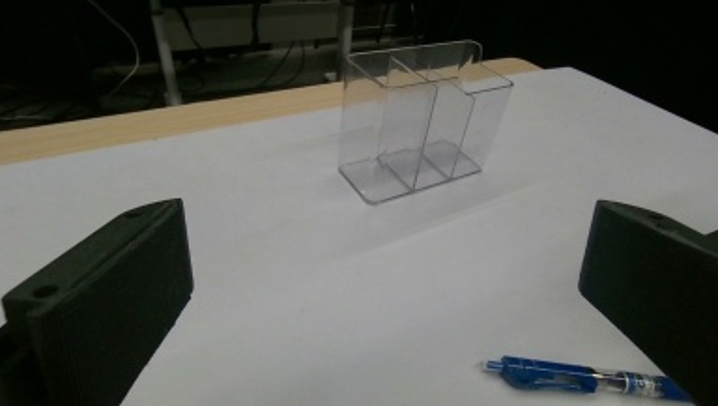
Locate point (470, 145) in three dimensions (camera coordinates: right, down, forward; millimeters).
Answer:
(94, -49, 345)

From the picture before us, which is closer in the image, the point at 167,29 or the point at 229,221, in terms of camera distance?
the point at 229,221

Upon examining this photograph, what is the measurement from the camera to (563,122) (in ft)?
1.57

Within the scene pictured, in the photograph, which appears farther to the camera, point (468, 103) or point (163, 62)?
point (163, 62)

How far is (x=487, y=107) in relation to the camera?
326 millimetres

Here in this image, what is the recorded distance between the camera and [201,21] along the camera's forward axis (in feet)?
4.89

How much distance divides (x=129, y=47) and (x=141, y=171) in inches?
71.59

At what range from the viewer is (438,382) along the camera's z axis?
0.727 feet

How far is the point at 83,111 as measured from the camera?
157.0cm

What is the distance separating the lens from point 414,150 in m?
0.31

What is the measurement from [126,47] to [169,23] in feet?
1.67

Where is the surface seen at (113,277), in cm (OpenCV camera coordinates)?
(-4.0, 1.2, 6.5)

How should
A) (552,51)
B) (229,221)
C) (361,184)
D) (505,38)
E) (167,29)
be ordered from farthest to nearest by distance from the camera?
(167,29)
(505,38)
(552,51)
(361,184)
(229,221)

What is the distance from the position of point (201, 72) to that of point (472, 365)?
2003 millimetres

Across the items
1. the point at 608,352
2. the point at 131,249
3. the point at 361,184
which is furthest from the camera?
the point at 361,184

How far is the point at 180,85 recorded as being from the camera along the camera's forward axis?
1.80 m

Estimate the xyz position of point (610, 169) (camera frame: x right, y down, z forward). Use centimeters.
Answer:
(25.4, -3.4, 40.8)

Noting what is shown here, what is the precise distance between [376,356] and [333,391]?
3.2 centimetres

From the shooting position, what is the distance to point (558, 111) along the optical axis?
49.9 centimetres

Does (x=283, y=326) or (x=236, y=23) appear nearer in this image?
(x=283, y=326)

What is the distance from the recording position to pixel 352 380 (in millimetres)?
218

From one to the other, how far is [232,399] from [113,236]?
163 millimetres

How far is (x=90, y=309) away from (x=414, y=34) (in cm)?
251.1
